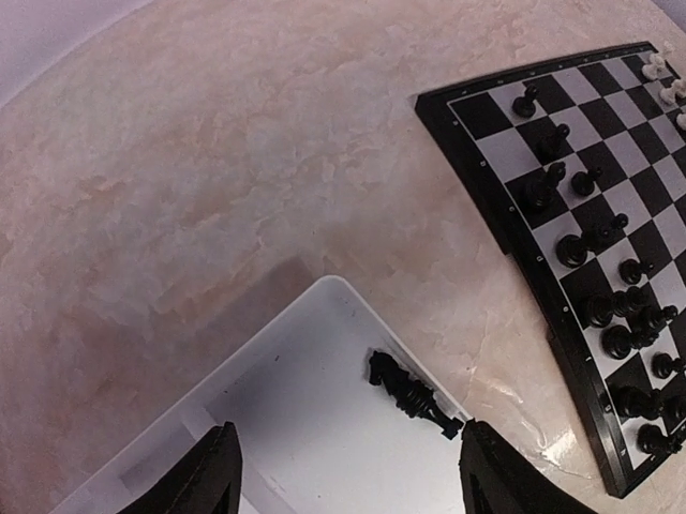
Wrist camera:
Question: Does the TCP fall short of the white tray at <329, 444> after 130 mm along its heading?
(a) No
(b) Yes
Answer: a

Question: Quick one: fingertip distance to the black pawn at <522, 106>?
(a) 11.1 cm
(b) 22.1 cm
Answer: b

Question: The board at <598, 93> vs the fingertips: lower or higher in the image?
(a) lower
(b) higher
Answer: b

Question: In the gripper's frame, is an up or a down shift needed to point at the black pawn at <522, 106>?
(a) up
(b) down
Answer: a

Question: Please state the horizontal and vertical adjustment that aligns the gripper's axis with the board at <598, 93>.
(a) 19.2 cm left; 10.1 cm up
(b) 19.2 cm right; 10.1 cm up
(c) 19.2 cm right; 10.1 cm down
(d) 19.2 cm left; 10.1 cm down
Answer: b

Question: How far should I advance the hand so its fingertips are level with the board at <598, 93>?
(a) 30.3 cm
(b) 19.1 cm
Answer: b

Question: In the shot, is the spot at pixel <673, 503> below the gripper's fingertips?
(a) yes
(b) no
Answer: a

